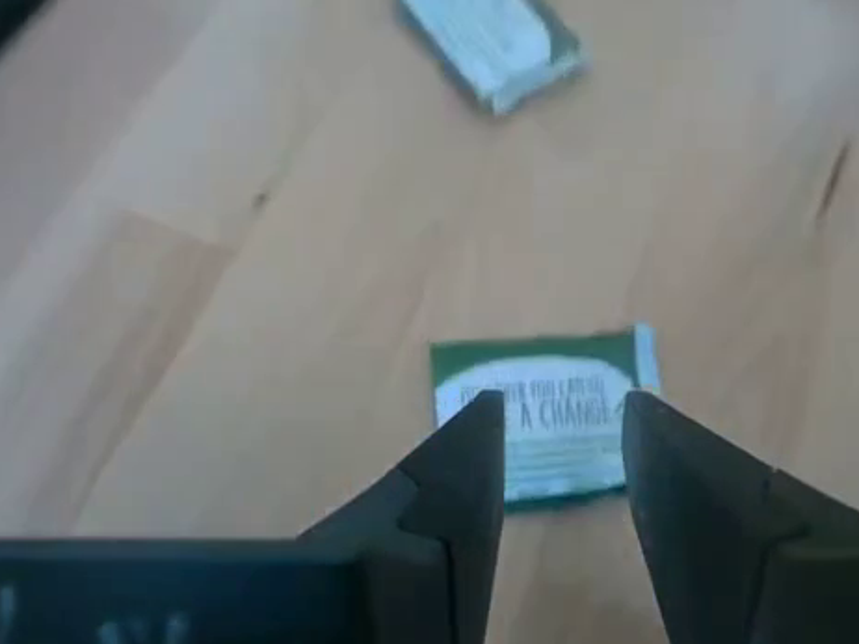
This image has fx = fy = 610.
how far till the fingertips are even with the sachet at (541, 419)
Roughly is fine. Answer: Roughly 1 in.
